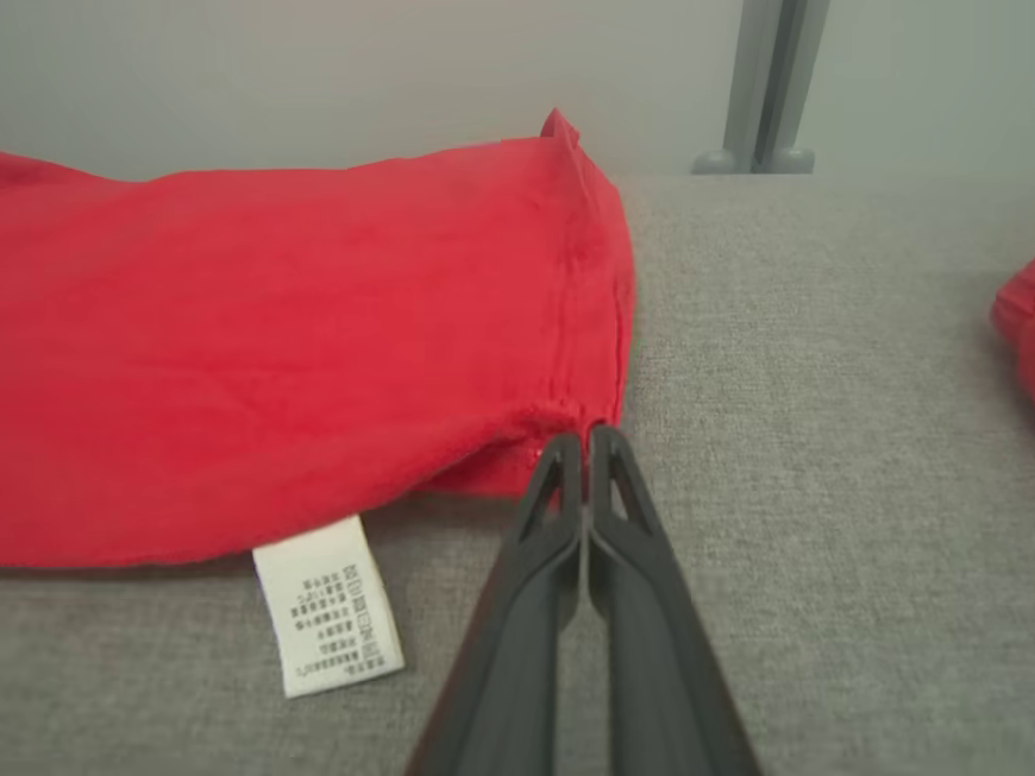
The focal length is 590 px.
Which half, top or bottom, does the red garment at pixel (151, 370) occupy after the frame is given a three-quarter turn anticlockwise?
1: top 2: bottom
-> 1
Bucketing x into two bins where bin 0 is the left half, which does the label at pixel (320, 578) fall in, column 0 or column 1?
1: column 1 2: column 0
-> 2
